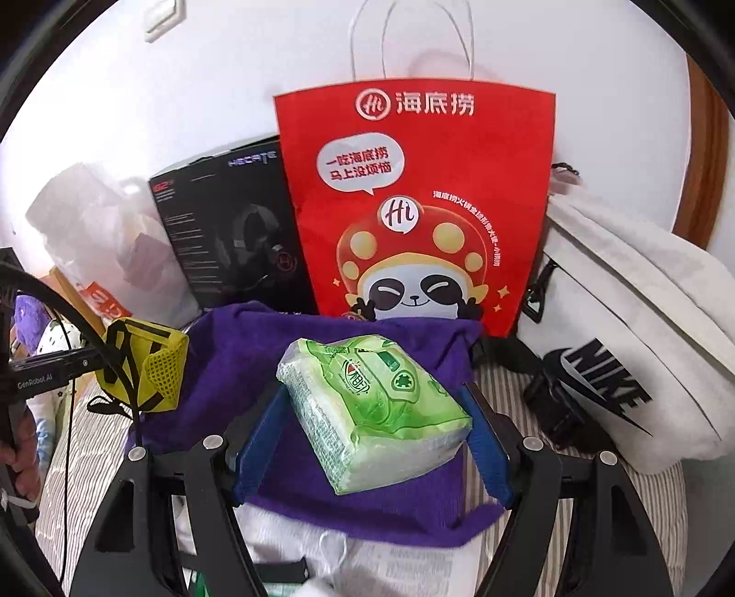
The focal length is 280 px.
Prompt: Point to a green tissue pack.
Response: (372, 409)

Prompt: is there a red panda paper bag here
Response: yep

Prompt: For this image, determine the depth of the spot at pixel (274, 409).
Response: 92 millimetres

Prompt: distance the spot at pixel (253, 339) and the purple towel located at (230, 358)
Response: 41 millimetres

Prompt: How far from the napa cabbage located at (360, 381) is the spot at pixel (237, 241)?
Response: I'd need a view that shows the napa cabbage, and this one doesn't.

